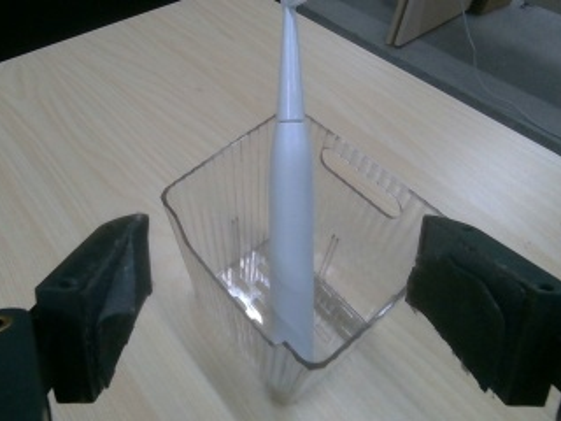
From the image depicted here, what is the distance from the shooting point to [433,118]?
0.391m

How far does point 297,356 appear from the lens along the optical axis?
141 mm

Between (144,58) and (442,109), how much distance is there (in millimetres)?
326

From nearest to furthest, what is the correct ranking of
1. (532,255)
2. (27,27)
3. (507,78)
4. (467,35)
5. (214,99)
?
1. (532,255)
2. (214,99)
3. (27,27)
4. (507,78)
5. (467,35)

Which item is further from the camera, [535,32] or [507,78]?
[535,32]

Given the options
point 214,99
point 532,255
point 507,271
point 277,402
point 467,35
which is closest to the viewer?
point 507,271

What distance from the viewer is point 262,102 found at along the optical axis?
389 mm

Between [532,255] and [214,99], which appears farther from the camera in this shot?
[214,99]

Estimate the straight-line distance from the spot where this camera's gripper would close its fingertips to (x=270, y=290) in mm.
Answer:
103

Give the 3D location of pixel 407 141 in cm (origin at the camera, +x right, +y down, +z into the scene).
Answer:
(11.8, -6.5, 36.8)

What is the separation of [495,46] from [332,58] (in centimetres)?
128.9

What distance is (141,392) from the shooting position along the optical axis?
22.1 centimetres

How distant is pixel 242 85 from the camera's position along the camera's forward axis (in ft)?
1.325

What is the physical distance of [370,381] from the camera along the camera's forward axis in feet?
0.780

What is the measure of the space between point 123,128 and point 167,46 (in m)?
0.147

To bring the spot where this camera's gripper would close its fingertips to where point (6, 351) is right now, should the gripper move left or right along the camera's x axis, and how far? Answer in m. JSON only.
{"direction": "left", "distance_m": 0.038}

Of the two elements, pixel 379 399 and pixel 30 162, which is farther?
pixel 30 162

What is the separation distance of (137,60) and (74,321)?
425mm

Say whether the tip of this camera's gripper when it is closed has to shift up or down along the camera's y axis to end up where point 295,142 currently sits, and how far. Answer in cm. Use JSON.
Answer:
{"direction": "up", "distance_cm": 4.0}

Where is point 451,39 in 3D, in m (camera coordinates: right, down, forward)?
(0.620, -0.625, 1.444)

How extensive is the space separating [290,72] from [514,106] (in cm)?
129.4

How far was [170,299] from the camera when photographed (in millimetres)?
257

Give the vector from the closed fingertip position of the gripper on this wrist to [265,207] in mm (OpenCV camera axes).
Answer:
(-9, -8, 145)

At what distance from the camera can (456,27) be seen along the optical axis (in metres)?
1.501

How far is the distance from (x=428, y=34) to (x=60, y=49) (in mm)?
1391

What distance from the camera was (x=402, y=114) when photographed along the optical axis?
1.279ft

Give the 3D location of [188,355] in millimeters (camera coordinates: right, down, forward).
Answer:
(-58, 91, 236)
